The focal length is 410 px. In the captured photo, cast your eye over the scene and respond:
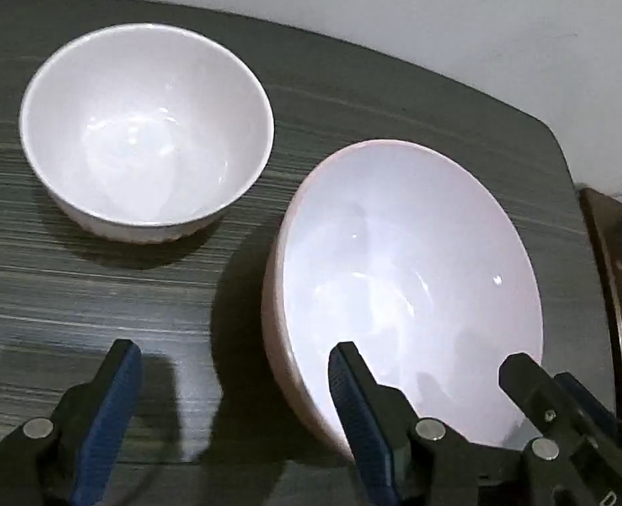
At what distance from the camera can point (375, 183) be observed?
18.6 centimetres

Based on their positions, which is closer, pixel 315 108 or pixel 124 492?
pixel 124 492

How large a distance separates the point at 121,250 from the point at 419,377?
0.162 m

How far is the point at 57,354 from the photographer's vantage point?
150 mm

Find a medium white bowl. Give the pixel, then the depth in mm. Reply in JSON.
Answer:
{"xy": [145, 130], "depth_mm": 187}

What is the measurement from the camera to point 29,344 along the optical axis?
0.146 metres

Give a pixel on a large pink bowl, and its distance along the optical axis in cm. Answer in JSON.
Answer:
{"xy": [408, 279], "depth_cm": 21.7}

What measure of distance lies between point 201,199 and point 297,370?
4.09 inches

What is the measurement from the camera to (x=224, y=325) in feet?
0.621

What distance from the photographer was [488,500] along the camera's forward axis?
0.231ft

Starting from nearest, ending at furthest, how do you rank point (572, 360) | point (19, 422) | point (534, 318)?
point (19, 422)
point (534, 318)
point (572, 360)

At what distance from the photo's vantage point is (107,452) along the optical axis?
0.242ft

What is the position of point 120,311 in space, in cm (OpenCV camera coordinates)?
(-8.4, 2.7, 17.0)

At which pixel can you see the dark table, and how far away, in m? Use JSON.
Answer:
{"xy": [7, 312], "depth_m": 0.145}

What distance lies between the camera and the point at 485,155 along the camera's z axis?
13.19 inches

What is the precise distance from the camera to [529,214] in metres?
0.338

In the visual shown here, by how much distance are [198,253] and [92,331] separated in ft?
0.207

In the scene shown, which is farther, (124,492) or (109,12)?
(109,12)

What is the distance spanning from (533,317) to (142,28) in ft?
0.752

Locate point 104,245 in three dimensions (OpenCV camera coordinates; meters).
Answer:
(-0.095, -0.003, 0.175)
